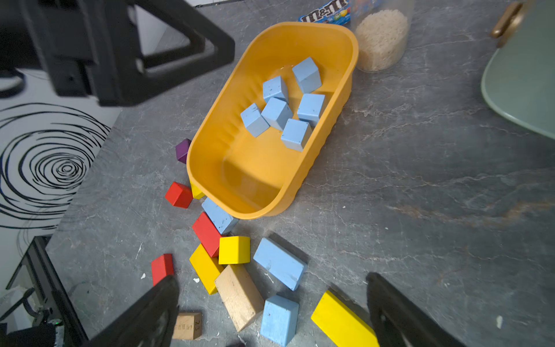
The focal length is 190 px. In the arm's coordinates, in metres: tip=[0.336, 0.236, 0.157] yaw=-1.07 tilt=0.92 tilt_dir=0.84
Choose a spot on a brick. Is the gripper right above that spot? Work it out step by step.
Brick: pixel (279, 262)
Where the gripper would land: (324, 269)
Error right in the image ≈ -0.048 m
Error up in the image ≈ 0.006 m
Image right, in the arm's axes = (cos(yaw), sin(yaw)) = (cos(-1.07), sin(-1.07)) = (0.480, -0.877)
Image up, in the arm's axes = (-sin(yaw), cos(yaw)) = (0.877, 0.480)
Move = error right × image right + error up × image up = -0.048 × (0.480, -0.877) + 0.006 × (0.877, 0.480) = (-0.018, 0.045) m
Goal = tip + move = (0.336, 0.236) + (-0.018, 0.045) = (0.318, 0.281) m
Distance to move = √((-0.018)² + 0.045²) = 0.048 m
Lined up (within 0.02 m)? 0.048 ≥ 0.02, so no
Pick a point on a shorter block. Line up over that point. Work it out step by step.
Shorter block: pixel (279, 319)
Where the gripper would land: (324, 269)
Error right in the image ≈ -0.044 m
Error up in the image ≈ -0.043 m
Image right, in the arm's axes = (cos(yaw), sin(yaw)) = (cos(-1.07), sin(-1.07)) = (0.480, -0.877)
Image up, in the arm's axes = (-sin(yaw), cos(yaw)) = (0.877, 0.480)
Move = error right × image right + error up × image up = -0.044 × (0.480, -0.877) + (-0.043) × (0.877, 0.480) = (-0.059, 0.018) m
Goal = tip + move = (0.336, 0.236) + (-0.059, 0.018) = (0.277, 0.254) m
Distance to move = √((-0.059)² + 0.018²) = 0.062 m
Lined up before moving (within 0.02 m)? 0.062 ≥ 0.02, so no
